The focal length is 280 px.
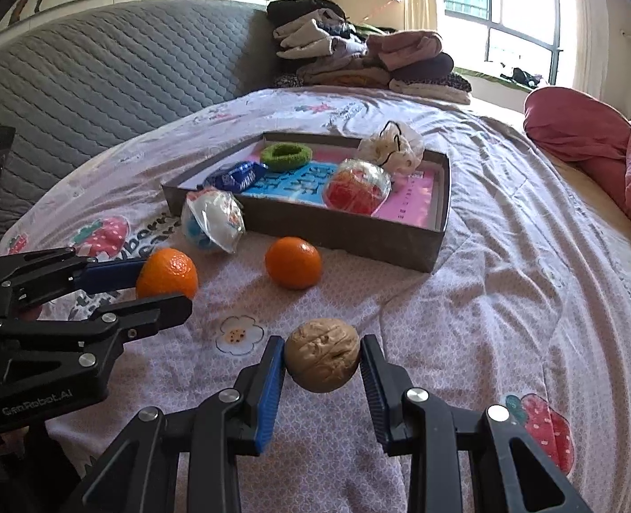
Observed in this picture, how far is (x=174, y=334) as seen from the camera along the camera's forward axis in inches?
6.53

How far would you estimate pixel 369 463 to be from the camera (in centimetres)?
10.1

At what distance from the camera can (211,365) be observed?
0.148 m

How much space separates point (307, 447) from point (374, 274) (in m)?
0.129

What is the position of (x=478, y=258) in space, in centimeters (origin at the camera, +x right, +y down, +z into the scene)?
(13.8, 0.0, 20.4)

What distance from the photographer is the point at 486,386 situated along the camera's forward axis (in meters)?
0.119

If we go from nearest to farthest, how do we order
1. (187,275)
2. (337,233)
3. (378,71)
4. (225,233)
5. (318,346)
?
(318,346)
(187,275)
(225,233)
(337,233)
(378,71)

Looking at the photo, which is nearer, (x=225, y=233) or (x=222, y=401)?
(x=222, y=401)

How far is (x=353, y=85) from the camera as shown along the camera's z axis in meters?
1.141

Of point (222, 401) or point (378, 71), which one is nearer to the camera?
point (222, 401)

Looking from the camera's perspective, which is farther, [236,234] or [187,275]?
[236,234]

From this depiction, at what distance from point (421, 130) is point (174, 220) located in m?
0.507

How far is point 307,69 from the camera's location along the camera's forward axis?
118.9 centimetres

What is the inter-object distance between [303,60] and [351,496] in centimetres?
157.7

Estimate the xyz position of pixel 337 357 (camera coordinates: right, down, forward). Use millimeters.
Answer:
(8, 39, 101)

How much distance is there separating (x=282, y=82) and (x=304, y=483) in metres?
1.534

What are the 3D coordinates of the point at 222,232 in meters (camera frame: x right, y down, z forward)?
(-0.068, -0.018, 0.193)

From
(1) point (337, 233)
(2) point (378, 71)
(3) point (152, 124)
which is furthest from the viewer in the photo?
(2) point (378, 71)

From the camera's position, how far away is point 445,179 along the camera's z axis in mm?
292

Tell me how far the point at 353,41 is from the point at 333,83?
0.350m

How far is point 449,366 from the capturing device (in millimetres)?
136

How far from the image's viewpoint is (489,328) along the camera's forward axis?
151 mm

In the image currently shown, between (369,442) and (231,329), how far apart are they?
4.27 inches
